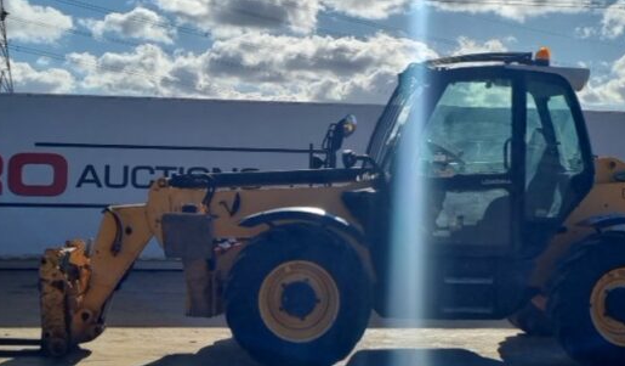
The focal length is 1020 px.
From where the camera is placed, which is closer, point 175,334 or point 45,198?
point 175,334

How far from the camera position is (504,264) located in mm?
8059

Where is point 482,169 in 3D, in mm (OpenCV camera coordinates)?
(1342, -105, 8051)

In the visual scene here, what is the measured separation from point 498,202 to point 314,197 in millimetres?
1472

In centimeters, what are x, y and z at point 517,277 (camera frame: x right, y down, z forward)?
(162, 75, 806)

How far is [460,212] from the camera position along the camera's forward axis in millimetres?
8044

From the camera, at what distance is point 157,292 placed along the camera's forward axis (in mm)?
13449

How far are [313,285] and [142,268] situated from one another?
8.58 meters

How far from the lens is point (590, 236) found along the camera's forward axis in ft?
27.1

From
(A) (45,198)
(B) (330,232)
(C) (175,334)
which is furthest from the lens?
(A) (45,198)

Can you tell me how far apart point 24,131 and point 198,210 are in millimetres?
8516

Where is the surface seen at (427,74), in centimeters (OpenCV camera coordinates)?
(93, -87, 817)

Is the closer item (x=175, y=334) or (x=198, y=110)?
(x=175, y=334)

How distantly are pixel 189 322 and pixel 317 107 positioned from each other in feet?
20.9

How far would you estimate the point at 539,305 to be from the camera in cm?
892

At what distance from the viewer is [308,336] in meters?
7.79

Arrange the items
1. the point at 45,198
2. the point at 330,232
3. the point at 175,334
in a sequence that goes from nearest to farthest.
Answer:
the point at 330,232
the point at 175,334
the point at 45,198

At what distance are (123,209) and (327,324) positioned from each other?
6.59 ft

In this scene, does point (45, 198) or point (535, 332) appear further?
point (45, 198)

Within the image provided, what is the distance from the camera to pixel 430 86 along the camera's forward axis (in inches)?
318

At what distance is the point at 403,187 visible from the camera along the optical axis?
7.98m

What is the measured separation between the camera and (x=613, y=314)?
26.5 feet

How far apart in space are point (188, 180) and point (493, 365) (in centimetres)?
295
